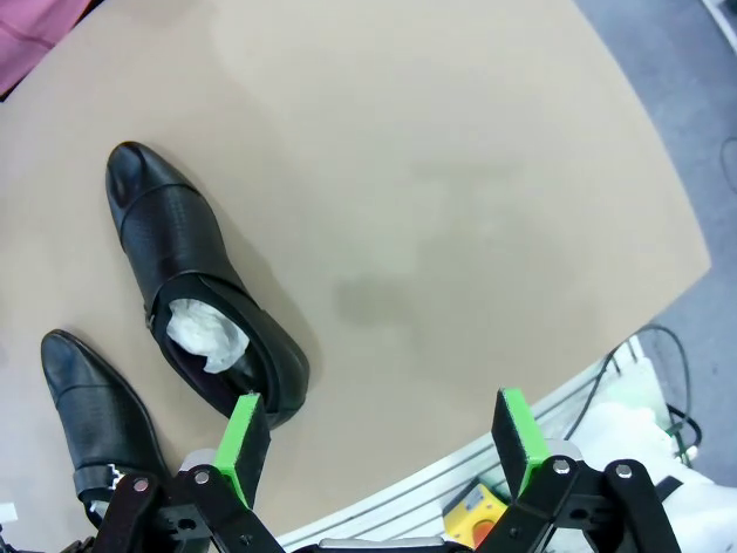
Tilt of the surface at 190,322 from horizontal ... 34 deg
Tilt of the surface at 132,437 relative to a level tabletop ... 71 deg
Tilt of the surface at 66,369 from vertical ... 72 deg
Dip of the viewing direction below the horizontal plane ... 85 deg
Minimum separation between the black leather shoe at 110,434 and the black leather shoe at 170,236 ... 10 cm
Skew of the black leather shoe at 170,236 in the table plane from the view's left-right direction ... 57 deg
